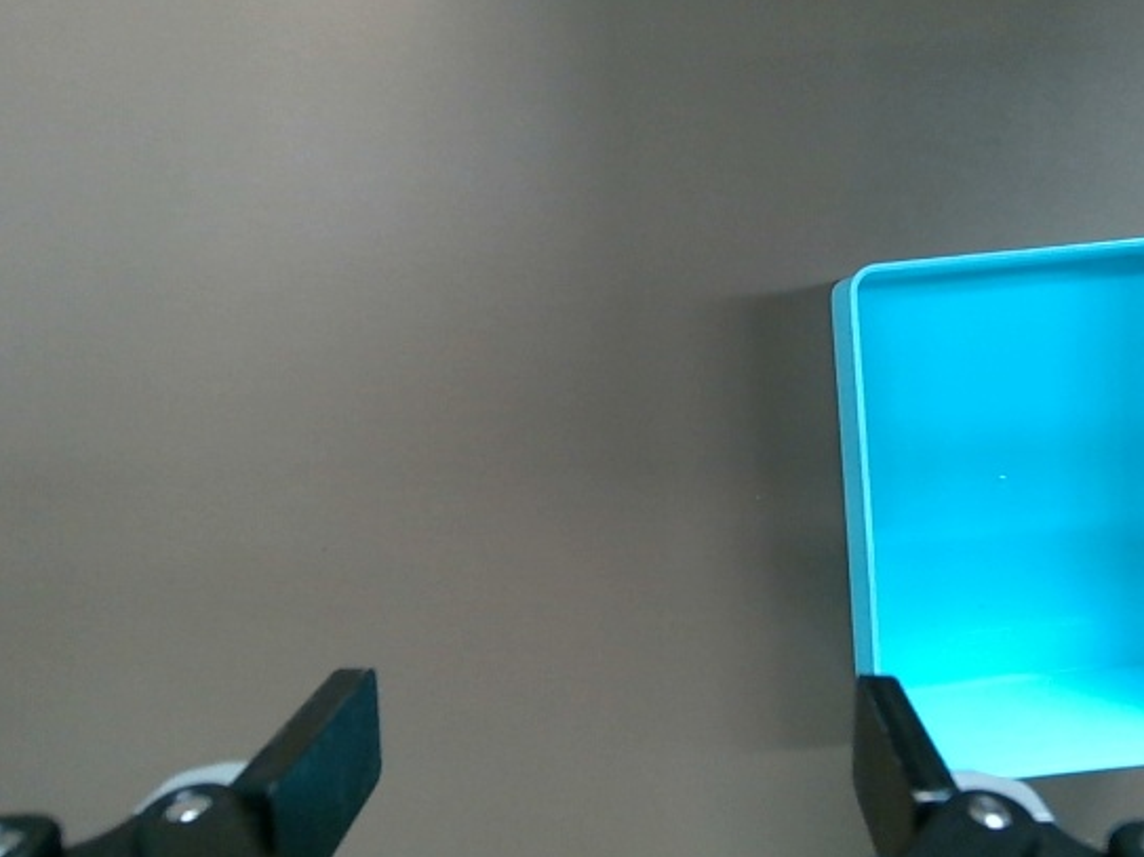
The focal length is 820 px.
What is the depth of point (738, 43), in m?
0.522
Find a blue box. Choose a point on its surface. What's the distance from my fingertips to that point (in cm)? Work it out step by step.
Where the fingertips would meet: at (623, 693), depth ≈ 16.4 cm
Blue box: at (1058, 413), depth ≈ 56.1 cm
Forward = object depth - fingertip depth = 56.1 - 16.4 = 39.7 cm
Right of the fingertips ≈ 27.4 cm
Down from the fingertips ≈ -4.8 cm
Straight-line distance = √(forward² + right² + down²) = √(39.7² + 27.4² + (-4.8)²) = 48.5 cm
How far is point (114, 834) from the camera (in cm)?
10.4
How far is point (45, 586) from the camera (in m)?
0.568
